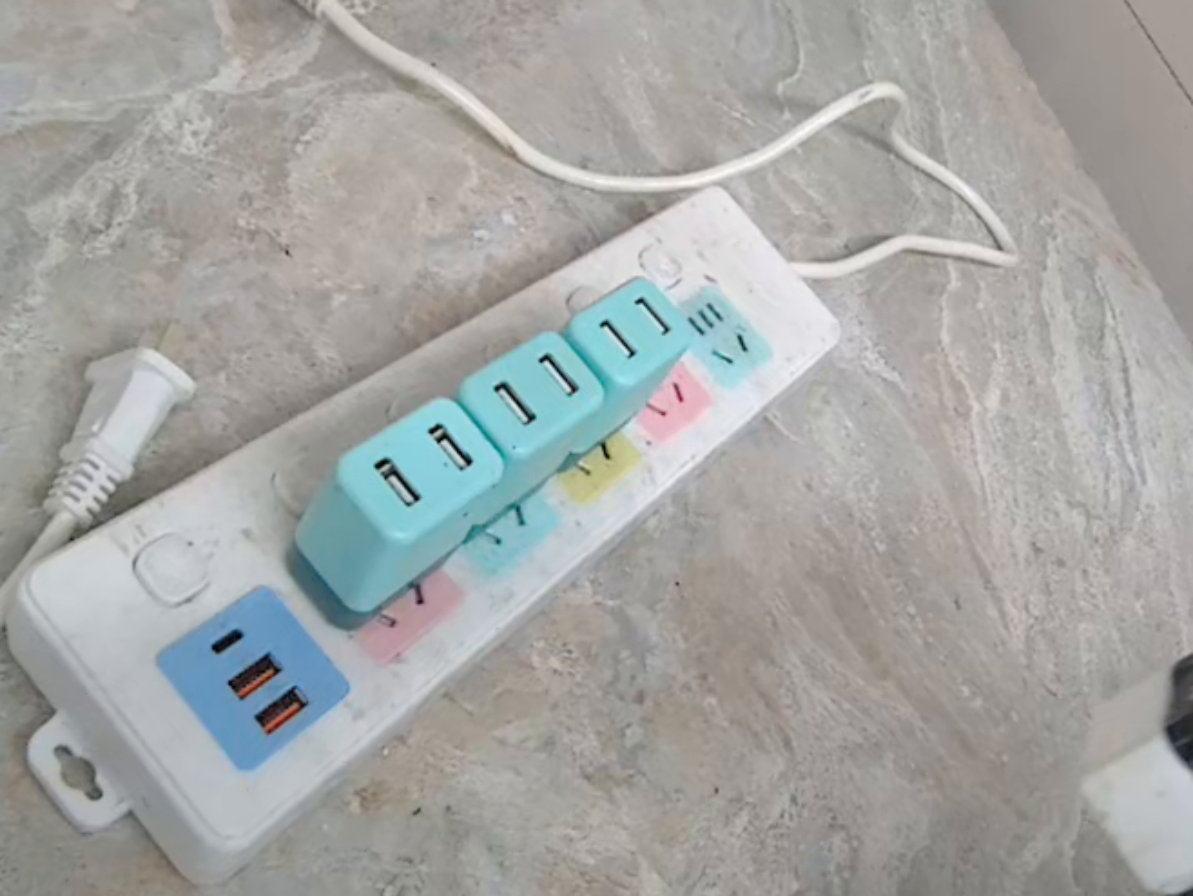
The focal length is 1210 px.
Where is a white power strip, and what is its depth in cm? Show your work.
Pixel: (193, 550)
Edge pixels: (314, 406), (507, 632)
Size in pixels = sqrt((507 - 314)^2 + (632 - 406)^2) = 297 px
True size ≈ 7.8 cm
Depth = focal length * true size / size in pixels = 1210 * 7.8 / 297 = 31.8 cm
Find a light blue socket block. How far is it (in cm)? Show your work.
Pixel: (410, 490)
Edge pixels: (308, 572), (485, 435)
Size in pixels = sqrt((485 - 308)^2 + (572 - 435)^2) = 224 px
True size ≈ 5.1 cm
Depth = focal length * true size / size in pixels = 1210 * 5.1 / 224 = 27.5 cm
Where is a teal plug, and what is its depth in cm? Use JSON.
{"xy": [628, 338], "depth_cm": 34.3}
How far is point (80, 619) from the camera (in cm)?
27.3
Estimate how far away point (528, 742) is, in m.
0.35
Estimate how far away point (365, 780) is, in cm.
31.8
